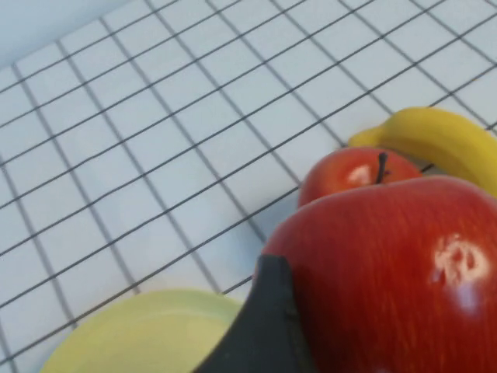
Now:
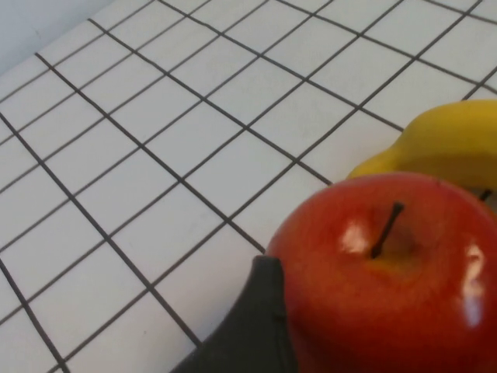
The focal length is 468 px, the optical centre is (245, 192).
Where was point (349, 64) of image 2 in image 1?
[370, 58]
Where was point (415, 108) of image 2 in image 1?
[404, 100]
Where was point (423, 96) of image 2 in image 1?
[412, 93]
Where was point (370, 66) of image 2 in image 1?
[383, 63]
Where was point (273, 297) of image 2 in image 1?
on the gripper
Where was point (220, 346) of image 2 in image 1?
on the gripper
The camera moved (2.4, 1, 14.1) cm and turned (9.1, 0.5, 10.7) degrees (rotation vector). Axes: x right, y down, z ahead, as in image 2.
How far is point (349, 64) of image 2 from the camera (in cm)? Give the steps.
Same point in image 1: (370, 58)
Lens distortion: small
Without the rotation = (370, 58) rotated by (-9.1, -0.5, -10.7) degrees = (342, 116)
Parallax in y = 116 - 64 = 52 px
Pixels from centre = 116 - 192 = -76 px
Depth = (focal length × move down - pixels from centre × move ahead) / parallax = (468 × 1 - (-76) × 14.1) / 52 = (468 - (-1071.6)) / 52 = 1539.6 / 52 = 29.6 cm
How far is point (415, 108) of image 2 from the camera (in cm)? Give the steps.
Same point in image 1: (404, 100)
Lens distortion: small
Without the rotation = (404, 100) rotated by (-9.1, -0.5, -10.7) degrees = (383, 149)
Parallax in y = 149 - 108 = 41 px
Pixels from centre = 149 - 192 = -43 px
Depth = (focal length × move down - pixels from centre × move ahead) / parallax = (468 × 1 - (-43) × 14.1) / 41 = (468 - (-606.3)) / 41 = 1074.3 / 41 = 26.2 cm
